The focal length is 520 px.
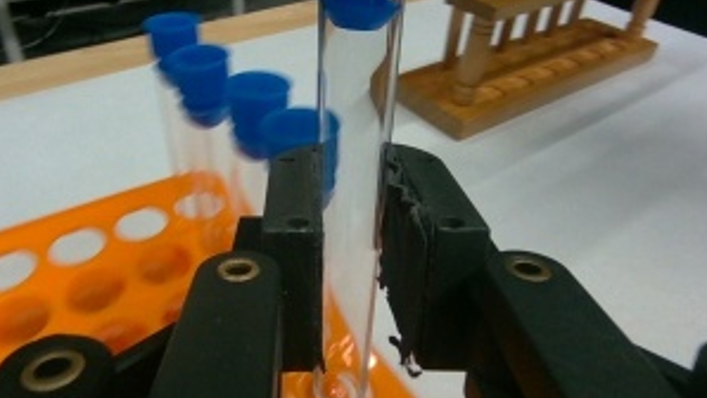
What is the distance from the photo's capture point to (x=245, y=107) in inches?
4.75

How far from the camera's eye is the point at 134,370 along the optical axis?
0.066 m

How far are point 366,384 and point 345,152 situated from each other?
5.4 cm

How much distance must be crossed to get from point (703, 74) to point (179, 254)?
1.474ft

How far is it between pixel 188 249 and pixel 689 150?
0.324m

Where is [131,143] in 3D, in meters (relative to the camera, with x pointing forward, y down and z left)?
(0.294, -0.033, 0.132)

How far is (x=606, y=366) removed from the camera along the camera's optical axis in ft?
0.193

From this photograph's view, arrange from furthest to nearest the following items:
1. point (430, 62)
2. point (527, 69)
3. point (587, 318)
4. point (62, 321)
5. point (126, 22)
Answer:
point (126, 22) → point (430, 62) → point (527, 69) → point (62, 321) → point (587, 318)

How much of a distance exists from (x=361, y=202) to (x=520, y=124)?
0.290 metres

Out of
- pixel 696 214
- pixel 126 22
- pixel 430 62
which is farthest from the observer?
pixel 126 22

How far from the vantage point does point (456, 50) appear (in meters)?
0.364

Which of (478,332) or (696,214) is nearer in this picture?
(478,332)

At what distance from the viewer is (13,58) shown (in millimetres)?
1416

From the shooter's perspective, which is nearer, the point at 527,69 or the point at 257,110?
the point at 257,110

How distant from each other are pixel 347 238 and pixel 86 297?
0.109 m

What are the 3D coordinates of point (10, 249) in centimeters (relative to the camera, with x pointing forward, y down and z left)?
(16.3, 1.7, 11.5)

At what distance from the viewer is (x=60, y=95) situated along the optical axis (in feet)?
1.066

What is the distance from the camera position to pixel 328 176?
85 millimetres

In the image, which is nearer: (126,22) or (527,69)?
(527,69)

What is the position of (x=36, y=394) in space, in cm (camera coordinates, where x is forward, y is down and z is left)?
(5.3, 2.1, 3.4)

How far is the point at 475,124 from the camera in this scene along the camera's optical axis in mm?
330

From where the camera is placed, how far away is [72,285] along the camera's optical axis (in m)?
0.156

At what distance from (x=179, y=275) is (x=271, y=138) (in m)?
0.092
